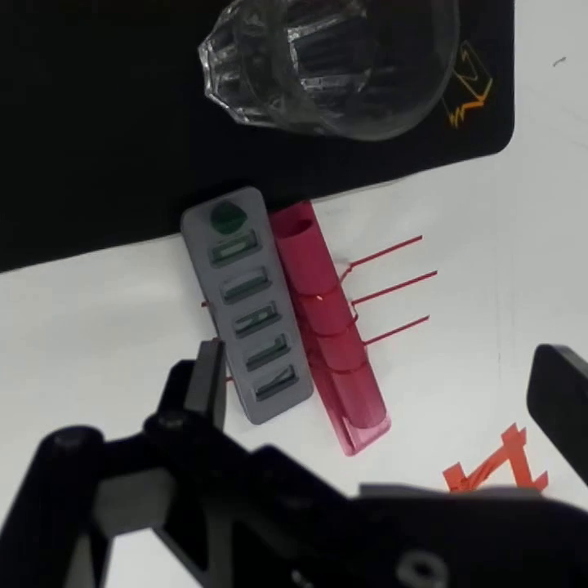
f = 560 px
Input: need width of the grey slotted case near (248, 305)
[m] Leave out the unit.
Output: 0.050
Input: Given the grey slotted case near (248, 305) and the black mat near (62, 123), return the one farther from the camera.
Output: grey slotted case
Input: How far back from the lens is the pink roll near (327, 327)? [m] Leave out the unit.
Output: 0.350
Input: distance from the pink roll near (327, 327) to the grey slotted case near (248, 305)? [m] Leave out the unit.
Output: 0.052
